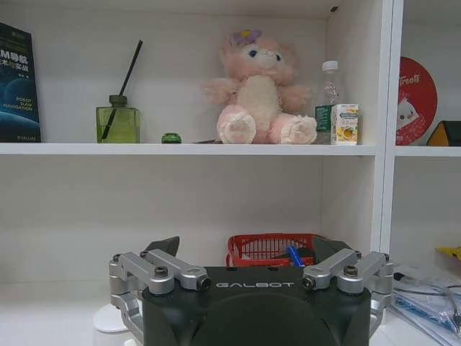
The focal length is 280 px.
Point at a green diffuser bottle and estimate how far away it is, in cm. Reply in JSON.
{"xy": [119, 120], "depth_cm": 66.4}
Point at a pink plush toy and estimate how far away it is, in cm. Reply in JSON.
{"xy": [260, 101], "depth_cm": 59.8}
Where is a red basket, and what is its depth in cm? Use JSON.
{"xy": [260, 249], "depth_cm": 74.8}
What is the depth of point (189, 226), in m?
0.738
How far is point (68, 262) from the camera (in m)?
0.721
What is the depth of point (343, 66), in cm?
62.9
